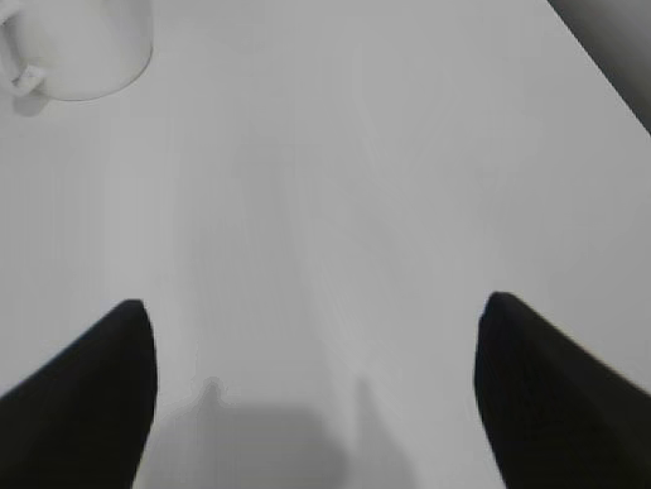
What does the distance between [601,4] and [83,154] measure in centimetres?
38.9

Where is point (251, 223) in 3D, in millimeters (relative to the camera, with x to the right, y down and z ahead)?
(-40, -12, 336)

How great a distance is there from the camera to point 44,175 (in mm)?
356

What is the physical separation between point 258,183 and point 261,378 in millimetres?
115

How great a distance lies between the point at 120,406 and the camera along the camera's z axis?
3.97 inches

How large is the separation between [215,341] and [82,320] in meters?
0.067

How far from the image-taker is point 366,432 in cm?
27.5

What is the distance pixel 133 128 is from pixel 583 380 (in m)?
0.340

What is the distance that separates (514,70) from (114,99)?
0.847 feet

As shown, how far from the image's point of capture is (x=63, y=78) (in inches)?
14.91

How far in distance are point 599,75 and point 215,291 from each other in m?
0.281

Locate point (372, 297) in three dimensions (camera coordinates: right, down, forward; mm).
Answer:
(24, 26, 310)

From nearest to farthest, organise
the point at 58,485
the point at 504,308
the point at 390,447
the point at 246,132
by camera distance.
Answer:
the point at 58,485
the point at 504,308
the point at 390,447
the point at 246,132

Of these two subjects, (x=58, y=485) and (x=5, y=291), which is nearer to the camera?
(x=58, y=485)

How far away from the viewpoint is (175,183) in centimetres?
35.1

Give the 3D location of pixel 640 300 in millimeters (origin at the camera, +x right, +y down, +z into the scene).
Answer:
(155, 27, 310)

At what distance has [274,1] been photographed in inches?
17.48

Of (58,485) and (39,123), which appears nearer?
(58,485)

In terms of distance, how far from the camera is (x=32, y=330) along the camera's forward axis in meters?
0.302

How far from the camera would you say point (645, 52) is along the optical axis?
0.437 metres

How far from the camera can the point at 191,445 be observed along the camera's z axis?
0.893ft

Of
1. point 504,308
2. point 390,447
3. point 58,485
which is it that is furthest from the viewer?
point 390,447

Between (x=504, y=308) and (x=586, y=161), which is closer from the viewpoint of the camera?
(x=504, y=308)
